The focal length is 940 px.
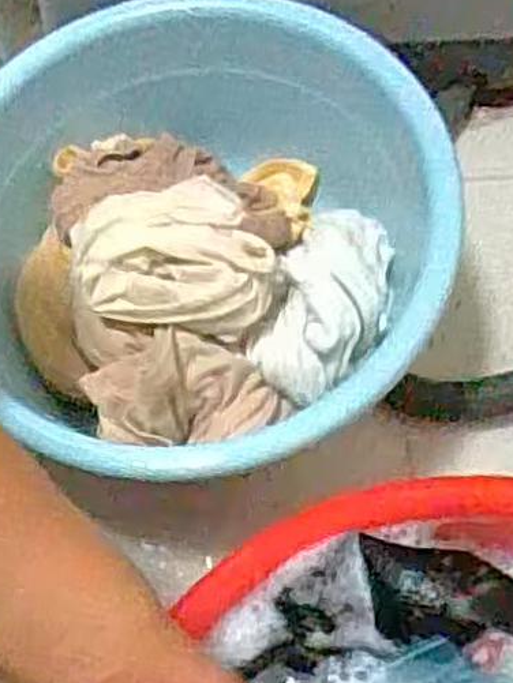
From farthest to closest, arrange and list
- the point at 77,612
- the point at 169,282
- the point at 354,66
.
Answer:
the point at 354,66 → the point at 169,282 → the point at 77,612

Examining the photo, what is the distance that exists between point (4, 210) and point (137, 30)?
0.175 m

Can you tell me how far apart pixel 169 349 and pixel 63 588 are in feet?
0.998

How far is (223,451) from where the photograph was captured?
58.0cm

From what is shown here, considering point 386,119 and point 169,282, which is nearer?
point 169,282

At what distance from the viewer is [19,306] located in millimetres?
728

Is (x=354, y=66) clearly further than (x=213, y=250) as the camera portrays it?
Yes

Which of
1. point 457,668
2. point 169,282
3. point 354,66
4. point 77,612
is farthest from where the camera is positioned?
point 354,66

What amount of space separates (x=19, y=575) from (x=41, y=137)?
46.5cm

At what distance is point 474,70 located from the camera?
2.993 feet

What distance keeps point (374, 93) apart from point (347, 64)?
0.097ft

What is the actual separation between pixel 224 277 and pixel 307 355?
83mm

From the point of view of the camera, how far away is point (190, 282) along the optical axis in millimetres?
643

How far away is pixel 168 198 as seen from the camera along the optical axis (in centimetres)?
65.8

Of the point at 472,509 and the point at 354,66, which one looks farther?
the point at 354,66

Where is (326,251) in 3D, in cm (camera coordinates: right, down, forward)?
(5.1, -6.5, 70.0)

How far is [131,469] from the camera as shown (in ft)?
1.902

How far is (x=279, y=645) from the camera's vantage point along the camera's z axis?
0.548 metres

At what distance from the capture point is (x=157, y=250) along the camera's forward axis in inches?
25.06

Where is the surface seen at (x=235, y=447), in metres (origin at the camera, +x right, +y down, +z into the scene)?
(-0.013, 0.067, 0.581)

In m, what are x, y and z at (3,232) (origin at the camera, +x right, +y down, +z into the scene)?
(-0.203, -0.087, 0.749)

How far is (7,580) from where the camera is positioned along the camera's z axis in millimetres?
365

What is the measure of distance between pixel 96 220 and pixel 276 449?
206 millimetres
